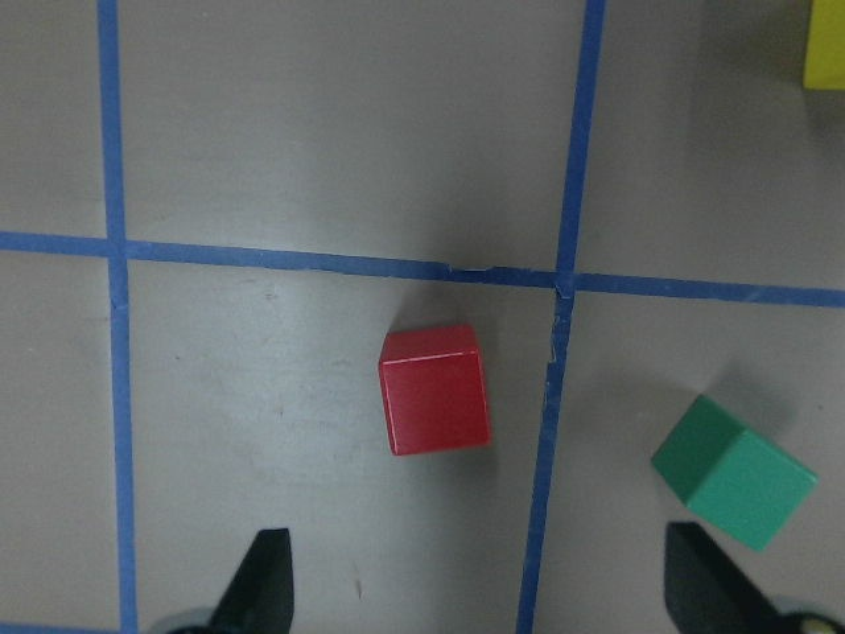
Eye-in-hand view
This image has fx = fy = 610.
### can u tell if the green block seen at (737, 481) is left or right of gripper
right

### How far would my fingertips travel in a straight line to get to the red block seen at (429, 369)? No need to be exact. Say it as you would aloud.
one hundred twenty-five millimetres

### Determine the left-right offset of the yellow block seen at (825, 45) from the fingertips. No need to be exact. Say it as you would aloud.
right by one hundred seventy-three millimetres

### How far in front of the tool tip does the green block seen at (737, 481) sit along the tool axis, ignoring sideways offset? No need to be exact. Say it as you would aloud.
one hundred thirty-four millimetres

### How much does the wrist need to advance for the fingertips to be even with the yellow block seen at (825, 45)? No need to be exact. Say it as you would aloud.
one hundred forty-six millimetres

